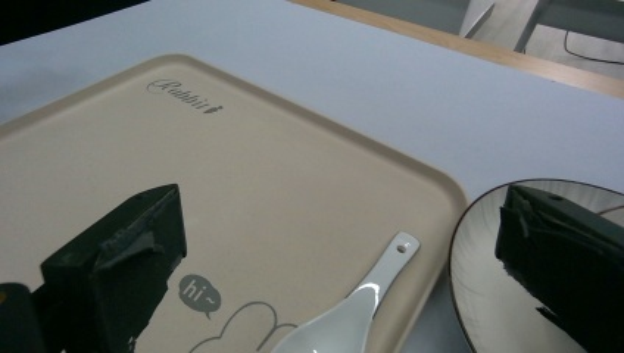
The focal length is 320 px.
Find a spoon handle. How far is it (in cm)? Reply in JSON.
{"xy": [402, 249], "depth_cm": 22.2}
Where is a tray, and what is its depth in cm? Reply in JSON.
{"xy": [302, 194], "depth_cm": 25.3}
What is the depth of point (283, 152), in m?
0.285
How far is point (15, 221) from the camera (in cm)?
23.5
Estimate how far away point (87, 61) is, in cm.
39.3
